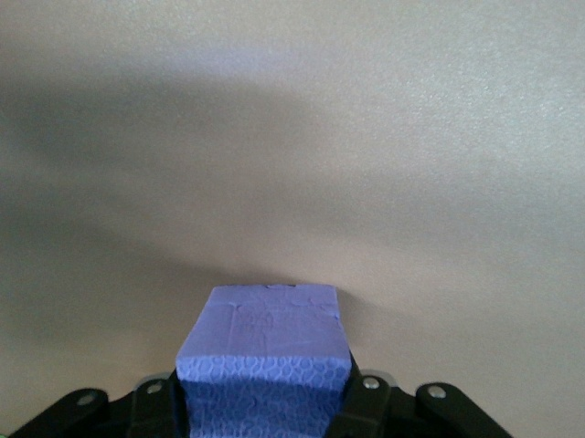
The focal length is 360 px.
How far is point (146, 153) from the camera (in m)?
0.152
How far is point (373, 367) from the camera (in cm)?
18.1
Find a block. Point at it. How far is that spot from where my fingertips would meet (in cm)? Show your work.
Where the fingertips would meet: pixel (271, 349), depth ~ 16.4 cm
Block: pixel (265, 360), depth ~ 11.0 cm
Forward = object depth - fingertip depth = 11.0 - 16.4 = -5.4 cm
Right of the fingertips ~ 0.2 cm
Down from the fingertips ~ -1.6 cm
Straight-line distance = sqrt(forward**2 + right**2 + down**2) = sqrt((-5.4)**2 + 0.2**2 + (-1.6)**2) = 5.6 cm
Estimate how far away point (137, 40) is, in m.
0.139
